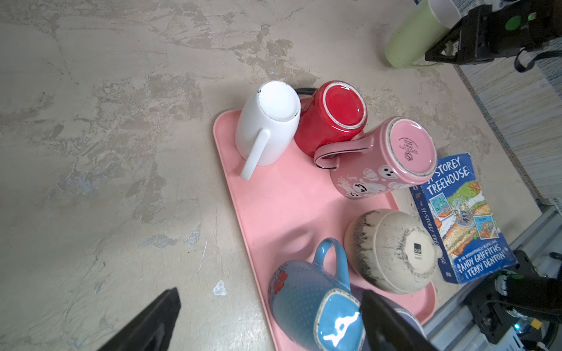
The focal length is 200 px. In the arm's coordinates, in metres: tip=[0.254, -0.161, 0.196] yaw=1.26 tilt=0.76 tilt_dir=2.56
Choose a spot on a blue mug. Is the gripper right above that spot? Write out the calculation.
Blue mug: at (307, 300)
Going straight down, the gripper lands at: (234, 246)
Error right in the picture ≈ 0.062 m
Error up in the picture ≈ -0.041 m
Picture right, in the arm's axes = (cos(yaw), sin(yaw)) = (cos(1.26), sin(1.26)) = (0.306, 0.952)
Picture up, in the arm's axes = (-sin(yaw), cos(yaw)) = (-0.952, 0.306)
Move = error right * picture right + error up * picture up = 0.062 * (0.306, 0.952) + (-0.041) * (-0.952, 0.306) = (0.058, 0.046) m
Goal = tip + move = (0.254, -0.161) + (0.058, 0.046) = (0.312, -0.115) m
Distance to move = sqrt(0.058^2 + 0.046^2) = 0.074 m
Lined up (within 0.02 m)? 0.074 >= 0.02, so no
